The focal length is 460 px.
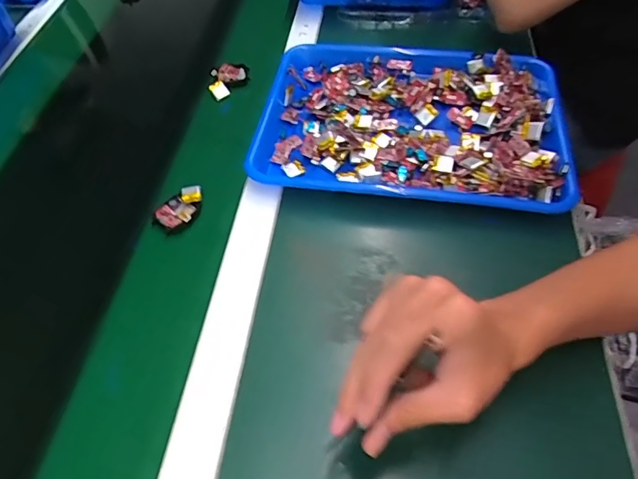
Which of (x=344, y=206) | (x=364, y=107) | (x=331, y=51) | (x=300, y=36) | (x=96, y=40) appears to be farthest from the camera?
(x=96, y=40)

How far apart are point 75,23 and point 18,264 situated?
1621 millimetres

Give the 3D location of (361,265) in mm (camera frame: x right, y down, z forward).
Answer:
(41, 24, 443)

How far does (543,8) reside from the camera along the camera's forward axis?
0.632 meters

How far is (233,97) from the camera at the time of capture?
2.002 feet

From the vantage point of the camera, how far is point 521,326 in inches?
12.79

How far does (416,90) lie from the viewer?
54.2 centimetres

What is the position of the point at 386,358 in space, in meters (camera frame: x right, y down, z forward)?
(0.037, 0.066, 0.260)

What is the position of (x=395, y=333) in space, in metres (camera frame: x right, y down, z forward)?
(0.043, 0.053, 0.262)

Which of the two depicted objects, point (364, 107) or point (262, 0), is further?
point (262, 0)

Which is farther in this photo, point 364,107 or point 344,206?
point 364,107

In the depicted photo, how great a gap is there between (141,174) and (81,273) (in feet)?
1.003

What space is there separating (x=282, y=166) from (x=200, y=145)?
124 mm

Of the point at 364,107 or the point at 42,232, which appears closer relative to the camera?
the point at 364,107

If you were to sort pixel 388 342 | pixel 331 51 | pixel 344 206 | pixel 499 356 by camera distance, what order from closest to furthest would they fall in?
1. pixel 388 342
2. pixel 499 356
3. pixel 344 206
4. pixel 331 51

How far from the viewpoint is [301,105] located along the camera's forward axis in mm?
566

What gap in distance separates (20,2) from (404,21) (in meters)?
0.633

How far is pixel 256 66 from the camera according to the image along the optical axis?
31.55 inches

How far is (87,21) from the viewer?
7.148ft

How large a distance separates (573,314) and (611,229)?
546 mm

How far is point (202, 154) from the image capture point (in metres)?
0.566

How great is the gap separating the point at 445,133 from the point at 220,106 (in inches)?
11.23

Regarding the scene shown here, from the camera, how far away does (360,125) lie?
1.765ft
